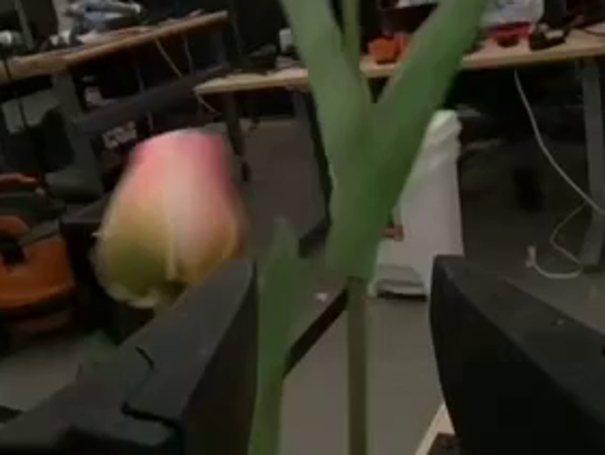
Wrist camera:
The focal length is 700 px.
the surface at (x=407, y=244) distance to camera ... 229 cm
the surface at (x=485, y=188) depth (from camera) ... 309 cm
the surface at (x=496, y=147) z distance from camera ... 304 cm
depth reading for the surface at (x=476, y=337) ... 9 cm
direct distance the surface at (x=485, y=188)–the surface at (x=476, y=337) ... 310 cm
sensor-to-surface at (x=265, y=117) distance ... 454 cm
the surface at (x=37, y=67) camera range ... 299 cm
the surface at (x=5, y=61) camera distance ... 316 cm
